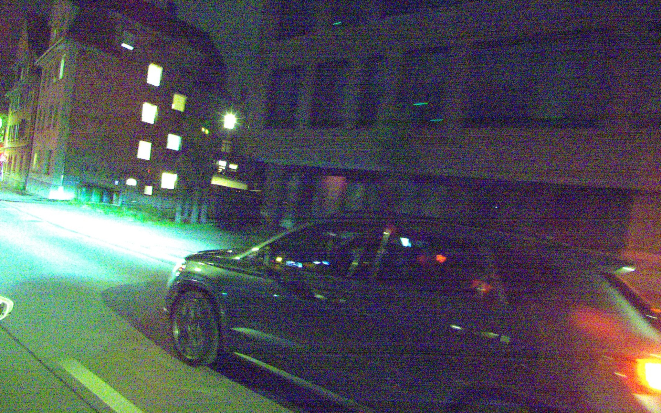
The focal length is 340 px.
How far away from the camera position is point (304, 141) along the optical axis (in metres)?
15.3

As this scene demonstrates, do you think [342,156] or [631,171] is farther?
[342,156]

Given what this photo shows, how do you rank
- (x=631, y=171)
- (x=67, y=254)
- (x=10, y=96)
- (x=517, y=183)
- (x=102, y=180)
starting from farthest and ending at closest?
(x=10, y=96), (x=102, y=180), (x=517, y=183), (x=631, y=171), (x=67, y=254)

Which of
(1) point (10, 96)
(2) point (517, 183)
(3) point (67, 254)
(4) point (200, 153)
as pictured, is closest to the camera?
(3) point (67, 254)

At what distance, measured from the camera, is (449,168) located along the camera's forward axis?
11.8 meters

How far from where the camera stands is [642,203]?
1081 cm

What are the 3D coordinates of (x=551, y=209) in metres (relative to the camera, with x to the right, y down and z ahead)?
(7.66, -0.23, 11.88)

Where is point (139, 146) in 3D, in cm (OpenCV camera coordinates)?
(-1455, -505, 2565)

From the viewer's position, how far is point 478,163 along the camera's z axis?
1130 centimetres

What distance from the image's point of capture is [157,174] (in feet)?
88.1

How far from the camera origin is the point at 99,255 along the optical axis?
24.6 feet

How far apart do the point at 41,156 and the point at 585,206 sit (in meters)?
33.6

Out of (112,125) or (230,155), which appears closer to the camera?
(112,125)

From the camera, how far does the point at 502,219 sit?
12.8 metres

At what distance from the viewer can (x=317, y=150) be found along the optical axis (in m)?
14.8

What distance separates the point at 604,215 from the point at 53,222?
18593 millimetres

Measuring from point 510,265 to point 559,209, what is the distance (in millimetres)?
11701

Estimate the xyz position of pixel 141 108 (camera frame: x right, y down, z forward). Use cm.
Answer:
(-1425, -774, 2539)

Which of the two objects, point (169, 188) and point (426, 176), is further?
point (169, 188)

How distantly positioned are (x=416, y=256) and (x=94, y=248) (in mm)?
8710

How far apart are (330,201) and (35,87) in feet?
100

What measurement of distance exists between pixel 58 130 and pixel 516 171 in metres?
26.5

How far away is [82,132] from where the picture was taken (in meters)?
22.9
